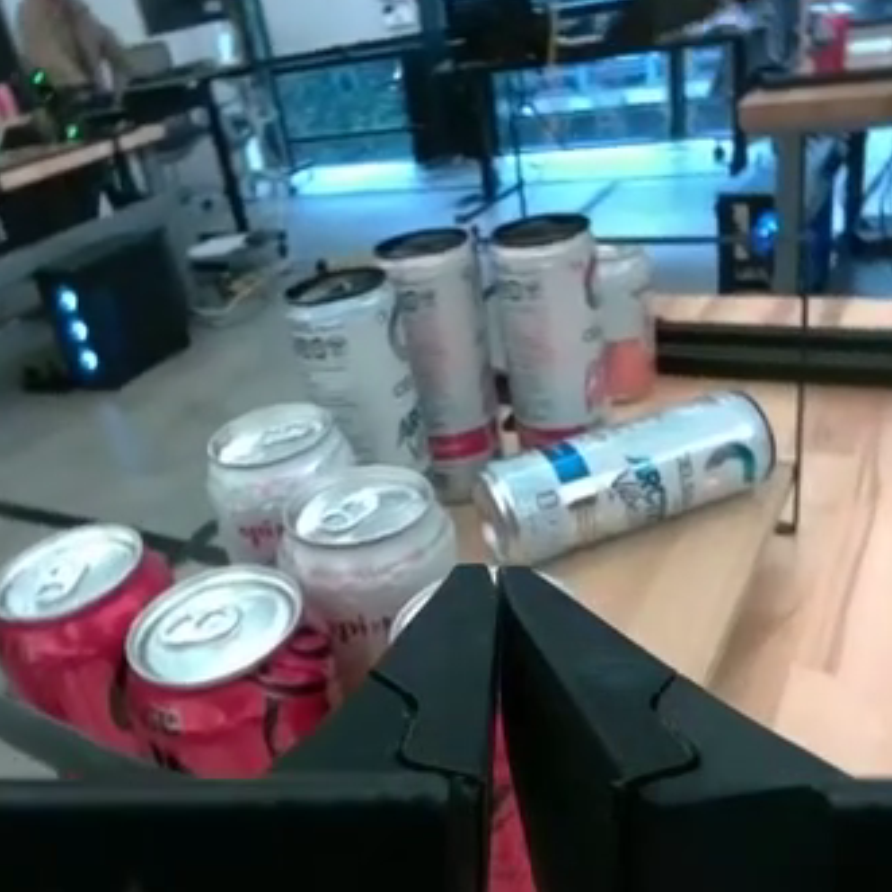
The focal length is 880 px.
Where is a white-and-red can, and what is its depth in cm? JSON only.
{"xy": [543, 246], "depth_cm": 46.2}
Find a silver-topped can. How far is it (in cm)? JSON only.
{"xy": [626, 475], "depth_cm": 45.4}
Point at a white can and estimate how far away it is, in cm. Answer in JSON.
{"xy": [278, 446], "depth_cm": 37.2}
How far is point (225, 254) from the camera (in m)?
4.370
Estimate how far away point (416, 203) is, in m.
4.881
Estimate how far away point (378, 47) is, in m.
4.844
